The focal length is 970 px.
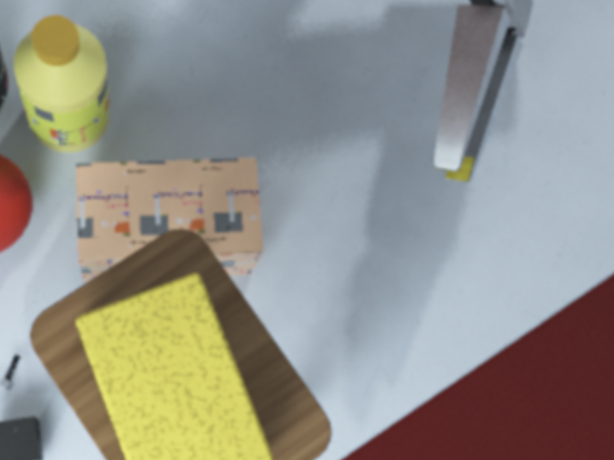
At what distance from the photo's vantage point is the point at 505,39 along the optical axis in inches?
26.47

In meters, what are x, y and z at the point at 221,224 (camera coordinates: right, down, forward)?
(-0.059, -0.004, 0.660)

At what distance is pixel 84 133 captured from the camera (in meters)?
0.701

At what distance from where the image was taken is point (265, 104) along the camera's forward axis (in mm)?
766

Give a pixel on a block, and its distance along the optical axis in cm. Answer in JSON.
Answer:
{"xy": [17, 442], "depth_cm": 63.8}

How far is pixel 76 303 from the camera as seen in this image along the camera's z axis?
0.523 m

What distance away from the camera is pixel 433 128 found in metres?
0.785

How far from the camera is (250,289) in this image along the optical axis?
724mm

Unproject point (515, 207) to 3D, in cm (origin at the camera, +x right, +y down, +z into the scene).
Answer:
(16.2, -1.7, 77.8)

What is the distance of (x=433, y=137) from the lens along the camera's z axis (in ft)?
2.567

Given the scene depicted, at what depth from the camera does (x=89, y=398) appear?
51.1cm
